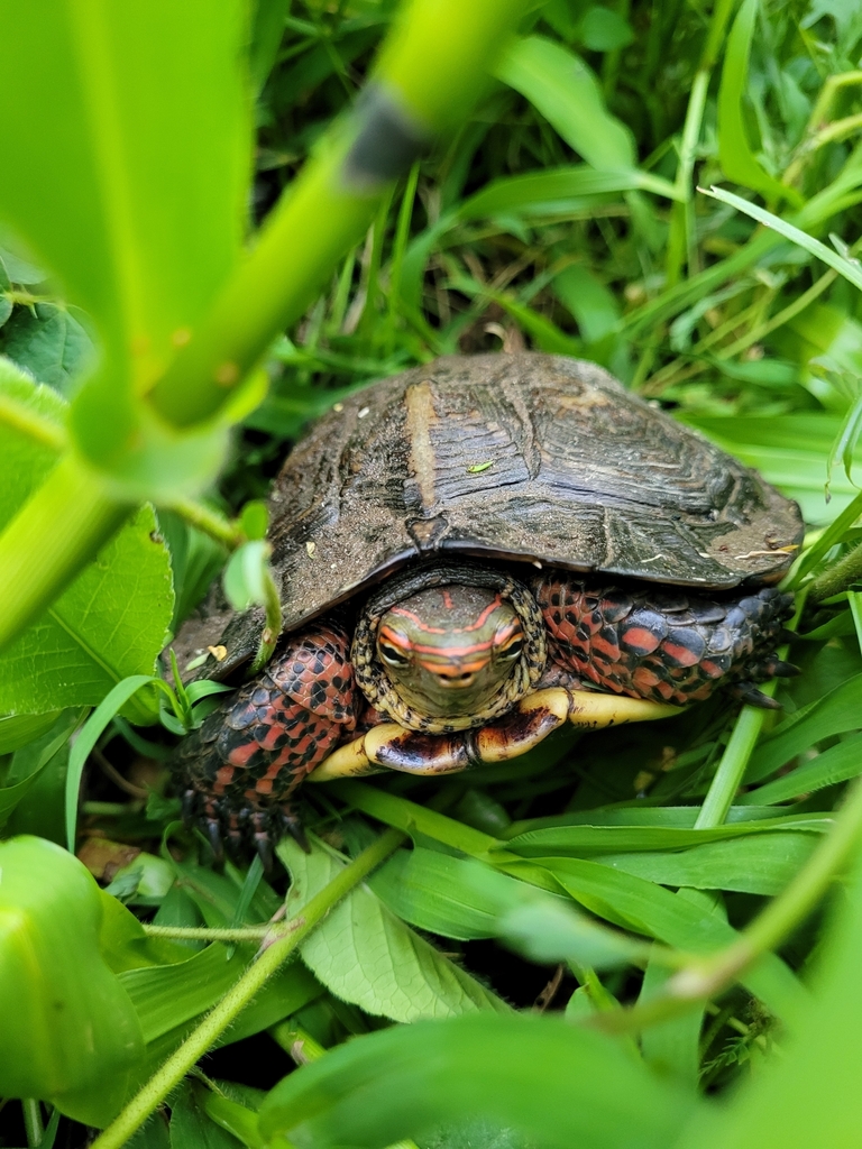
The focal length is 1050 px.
1. The turtle @ [484, 586] is how far from the camera in m? Return JSON.
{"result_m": 0.239}
